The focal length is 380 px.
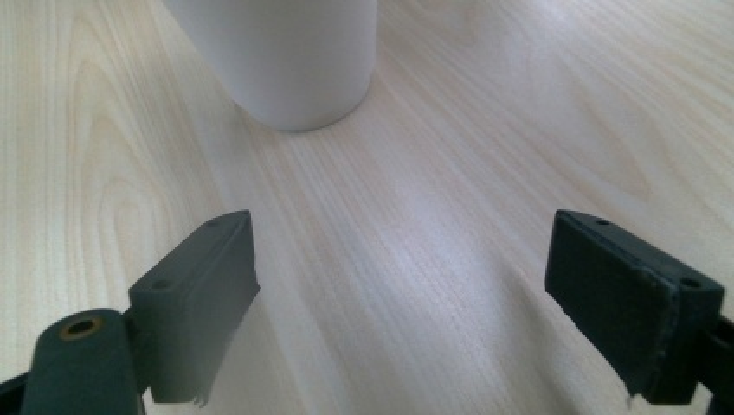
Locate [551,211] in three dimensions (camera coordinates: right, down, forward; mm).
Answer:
(64, 1, 130)

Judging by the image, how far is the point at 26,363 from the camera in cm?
11.8

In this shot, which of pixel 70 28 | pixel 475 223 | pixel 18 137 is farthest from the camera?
pixel 70 28

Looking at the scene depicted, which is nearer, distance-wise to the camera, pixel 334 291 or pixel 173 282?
pixel 173 282

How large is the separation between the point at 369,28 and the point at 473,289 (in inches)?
3.81

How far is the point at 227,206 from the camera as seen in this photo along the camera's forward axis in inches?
5.54

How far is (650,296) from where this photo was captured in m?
0.065

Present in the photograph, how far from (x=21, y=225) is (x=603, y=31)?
10.03 inches

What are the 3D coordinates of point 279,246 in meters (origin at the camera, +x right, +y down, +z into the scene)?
(-0.030, 0.013, 0.132)

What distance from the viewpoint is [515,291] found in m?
0.118

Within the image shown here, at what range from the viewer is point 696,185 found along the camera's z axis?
0.130 metres

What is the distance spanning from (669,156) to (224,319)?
6.19 inches

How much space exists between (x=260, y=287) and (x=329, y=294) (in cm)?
2.3

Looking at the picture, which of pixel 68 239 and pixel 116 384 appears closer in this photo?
pixel 116 384

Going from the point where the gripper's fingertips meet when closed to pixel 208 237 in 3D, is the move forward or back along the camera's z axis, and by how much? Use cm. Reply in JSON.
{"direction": "back", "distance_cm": 3.1}

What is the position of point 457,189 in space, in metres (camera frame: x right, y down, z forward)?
(0.034, -0.007, 0.137)

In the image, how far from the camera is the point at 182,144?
0.156 meters

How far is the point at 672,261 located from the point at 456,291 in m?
0.061

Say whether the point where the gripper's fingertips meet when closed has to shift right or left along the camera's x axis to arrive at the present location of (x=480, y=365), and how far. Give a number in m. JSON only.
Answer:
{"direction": "right", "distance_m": 0.025}

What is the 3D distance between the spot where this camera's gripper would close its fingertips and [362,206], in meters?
0.028

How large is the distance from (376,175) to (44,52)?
18.7 cm

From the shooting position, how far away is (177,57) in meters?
0.181

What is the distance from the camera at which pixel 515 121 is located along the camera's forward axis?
14.8 cm

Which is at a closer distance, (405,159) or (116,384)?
(116,384)

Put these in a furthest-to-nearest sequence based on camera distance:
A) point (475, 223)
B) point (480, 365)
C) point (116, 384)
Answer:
point (475, 223)
point (480, 365)
point (116, 384)

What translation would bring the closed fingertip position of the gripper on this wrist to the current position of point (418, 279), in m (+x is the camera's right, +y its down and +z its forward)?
(0.008, 0.015, 0.010)

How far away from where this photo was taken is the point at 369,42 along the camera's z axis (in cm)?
13.8
